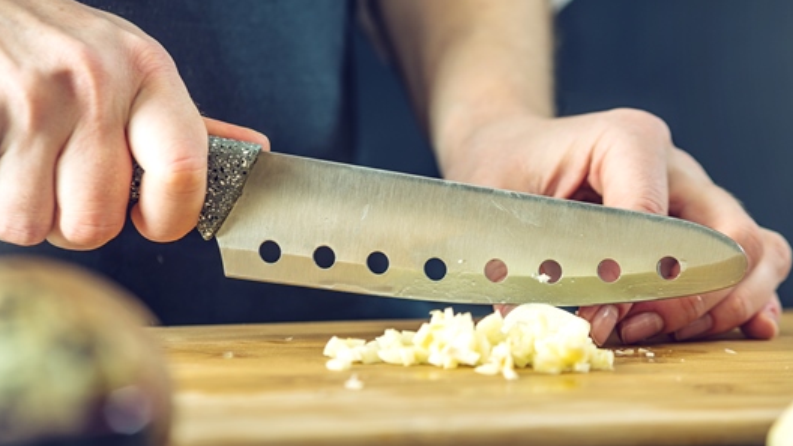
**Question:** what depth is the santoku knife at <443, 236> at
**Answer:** 582 mm

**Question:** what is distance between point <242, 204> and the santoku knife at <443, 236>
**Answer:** 77 mm

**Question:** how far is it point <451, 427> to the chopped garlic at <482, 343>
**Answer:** 92 mm

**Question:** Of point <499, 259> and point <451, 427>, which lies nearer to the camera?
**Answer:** Point <451, 427>

